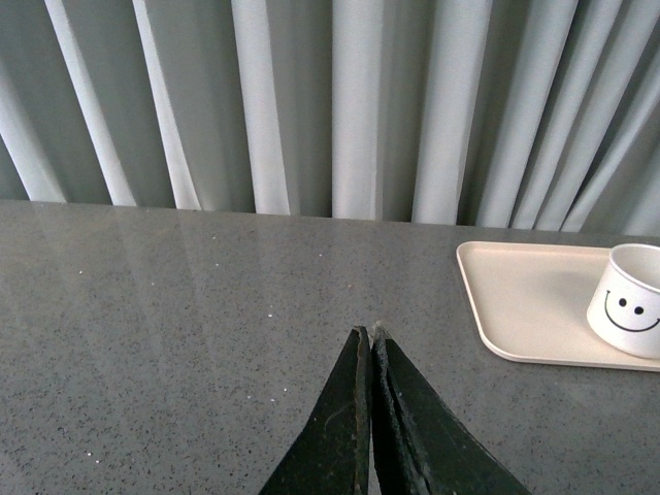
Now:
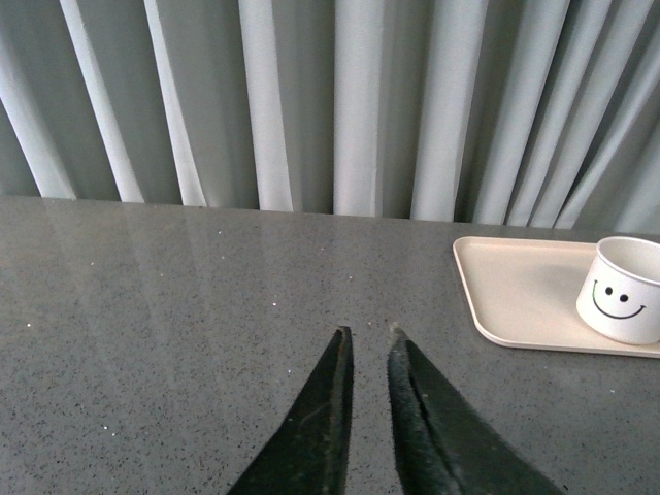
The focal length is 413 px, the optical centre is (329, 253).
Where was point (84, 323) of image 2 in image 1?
[70, 337]
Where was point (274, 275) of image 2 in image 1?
[270, 284]
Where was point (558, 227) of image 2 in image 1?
[565, 230]
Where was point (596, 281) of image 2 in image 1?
[609, 291]
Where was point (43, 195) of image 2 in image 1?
[32, 199]
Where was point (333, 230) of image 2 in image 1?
[332, 234]
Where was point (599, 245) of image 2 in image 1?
[612, 253]
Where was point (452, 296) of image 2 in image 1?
[456, 306]
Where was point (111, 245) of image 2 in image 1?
[101, 252]
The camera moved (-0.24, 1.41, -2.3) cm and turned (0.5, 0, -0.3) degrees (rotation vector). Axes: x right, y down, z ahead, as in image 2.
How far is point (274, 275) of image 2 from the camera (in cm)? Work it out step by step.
In image 1: (270, 284)
Lens distortion: small
Without the rotation = (270, 284) rotated by (-0.5, 0, 0.3) degrees = (270, 287)
Shift in y = 287 − 275 = 12 px
Pixels from centre = 287 − 253 = 34 px
Depth = (focal length × move down − pixels from centre × move ahead) ÷ shift = (413 × 1.41 − 34 × (-2.3)) ÷ 12 = (582.33 − (-78.2)) ÷ 12 = 660.53 ÷ 12 = 55.0 cm
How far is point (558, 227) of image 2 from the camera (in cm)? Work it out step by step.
In image 1: (565, 230)
Lens distortion: small
Without the rotation = (565, 230) rotated by (-0.5, 0, 0.3) degrees = (565, 235)
Shift in y = 235 − 227 = 8 px, too small to triangulate
Depth by eye ≈ 66.8 cm
